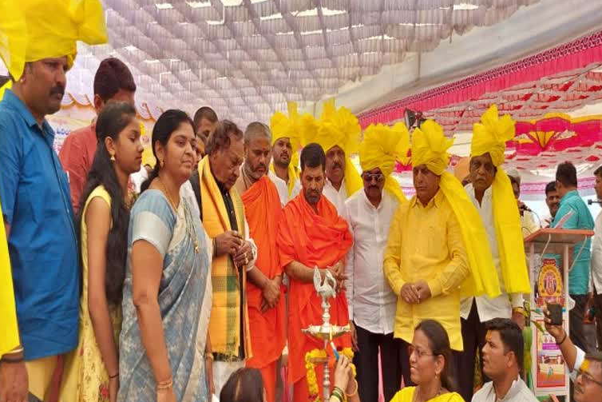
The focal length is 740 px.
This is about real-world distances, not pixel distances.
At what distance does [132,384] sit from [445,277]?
2.33 m

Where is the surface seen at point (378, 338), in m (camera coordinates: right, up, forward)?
(0.48, -0.85, 4.56)

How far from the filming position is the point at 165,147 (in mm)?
2699

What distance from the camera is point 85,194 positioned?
2.60m

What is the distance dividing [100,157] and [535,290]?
345 cm

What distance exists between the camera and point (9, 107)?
2.33 meters

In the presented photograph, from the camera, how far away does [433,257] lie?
4446 millimetres

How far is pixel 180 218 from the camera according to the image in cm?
264

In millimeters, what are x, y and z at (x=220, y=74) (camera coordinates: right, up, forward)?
(-1169, 1837, 10760)

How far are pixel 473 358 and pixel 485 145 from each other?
4.40ft

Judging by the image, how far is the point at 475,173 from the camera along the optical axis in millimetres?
4787

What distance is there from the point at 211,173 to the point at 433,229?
5.06 ft

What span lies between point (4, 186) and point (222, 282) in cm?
140

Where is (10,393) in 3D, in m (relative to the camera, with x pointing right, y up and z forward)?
(-0.81, -0.54, 2.07)

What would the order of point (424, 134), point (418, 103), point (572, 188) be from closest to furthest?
point (424, 134) → point (572, 188) → point (418, 103)

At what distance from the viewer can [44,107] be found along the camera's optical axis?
7.94 feet

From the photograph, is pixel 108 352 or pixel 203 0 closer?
pixel 108 352

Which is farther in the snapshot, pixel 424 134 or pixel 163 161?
pixel 424 134

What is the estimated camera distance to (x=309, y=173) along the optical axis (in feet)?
14.2

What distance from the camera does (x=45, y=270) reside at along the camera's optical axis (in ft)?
7.65

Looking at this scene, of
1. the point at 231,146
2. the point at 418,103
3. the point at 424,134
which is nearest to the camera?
the point at 231,146

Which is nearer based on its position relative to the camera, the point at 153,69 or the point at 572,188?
the point at 572,188

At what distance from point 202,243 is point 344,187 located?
2.60 meters
